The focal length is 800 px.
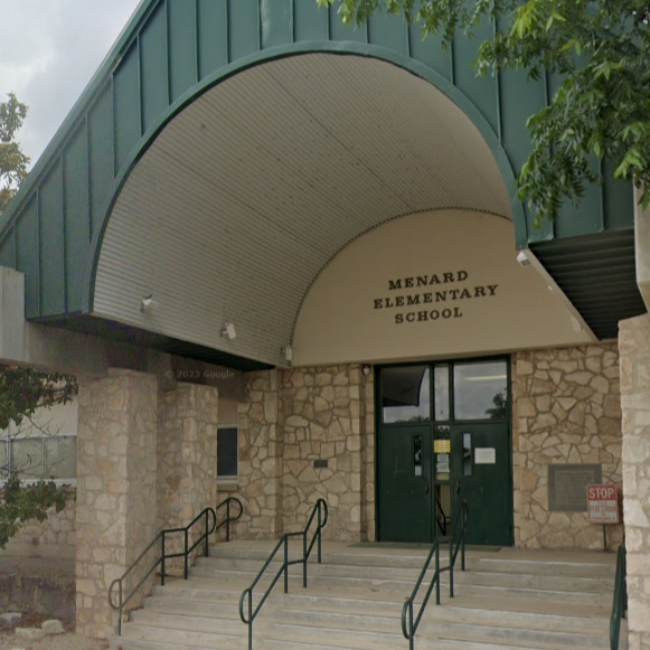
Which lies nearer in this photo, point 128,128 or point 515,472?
point 128,128

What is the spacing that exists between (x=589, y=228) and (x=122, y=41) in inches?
235

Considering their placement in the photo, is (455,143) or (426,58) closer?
(426,58)

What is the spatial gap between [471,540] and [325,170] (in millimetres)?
5799

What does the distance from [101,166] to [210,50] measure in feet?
5.99

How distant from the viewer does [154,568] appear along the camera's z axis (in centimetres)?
1059

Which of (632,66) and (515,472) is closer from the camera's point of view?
(632,66)

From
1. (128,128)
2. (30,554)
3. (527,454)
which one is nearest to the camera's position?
(128,128)

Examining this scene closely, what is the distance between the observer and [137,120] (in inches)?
364

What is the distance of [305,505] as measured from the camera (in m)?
12.7

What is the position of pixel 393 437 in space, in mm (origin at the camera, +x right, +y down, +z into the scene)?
(1089, 1791, 12532)

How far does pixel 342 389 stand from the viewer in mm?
12747

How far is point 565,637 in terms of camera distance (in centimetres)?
756

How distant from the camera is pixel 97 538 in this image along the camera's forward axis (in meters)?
10.3

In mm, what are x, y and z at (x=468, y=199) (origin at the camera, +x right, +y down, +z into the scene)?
(2103, -1831, 11584)

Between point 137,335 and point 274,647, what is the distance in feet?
13.6

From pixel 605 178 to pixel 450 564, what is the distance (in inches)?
180

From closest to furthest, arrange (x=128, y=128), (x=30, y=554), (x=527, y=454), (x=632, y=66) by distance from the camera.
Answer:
1. (x=632, y=66)
2. (x=128, y=128)
3. (x=527, y=454)
4. (x=30, y=554)

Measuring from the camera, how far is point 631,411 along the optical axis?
23.5 ft

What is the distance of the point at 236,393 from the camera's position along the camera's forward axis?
43.3 ft

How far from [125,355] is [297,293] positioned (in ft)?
10.4

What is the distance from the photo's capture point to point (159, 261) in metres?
10.0

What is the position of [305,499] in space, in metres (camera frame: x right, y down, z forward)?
(-0.29, 2.80, 12.77)
